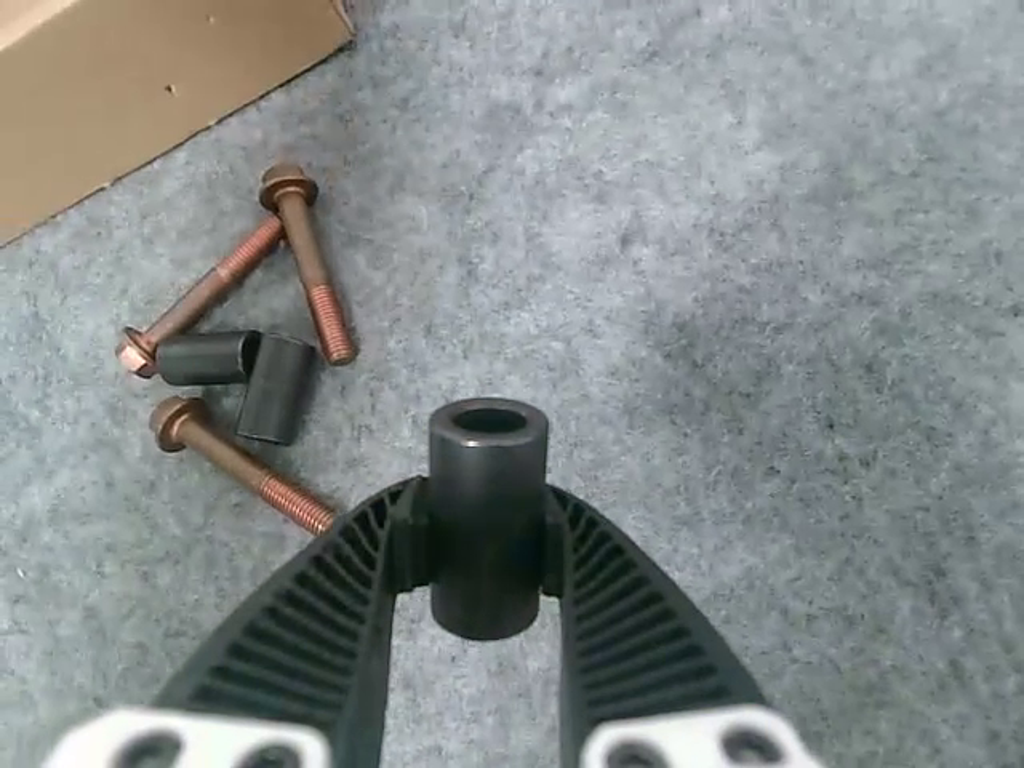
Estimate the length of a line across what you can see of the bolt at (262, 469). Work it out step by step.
Actual size ≈ 6.6 cm
Opposite edges: (154, 409), (325, 504)
Size in pixels = √((325 - 154)² + (504 - 409)²) = 196 px
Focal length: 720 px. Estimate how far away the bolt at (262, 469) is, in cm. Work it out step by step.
Distance from the camera = focal length × actual size / size in pixels = 720 × 6.6 / 196 = 24.2 cm
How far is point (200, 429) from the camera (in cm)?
24.1
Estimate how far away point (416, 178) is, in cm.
25.7
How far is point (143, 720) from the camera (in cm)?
7.3
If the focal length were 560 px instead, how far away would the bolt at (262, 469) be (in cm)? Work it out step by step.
Distance from the camera = focal length × actual size / size in pixels = 560 × 6.6 / 196 = 18.9 cm
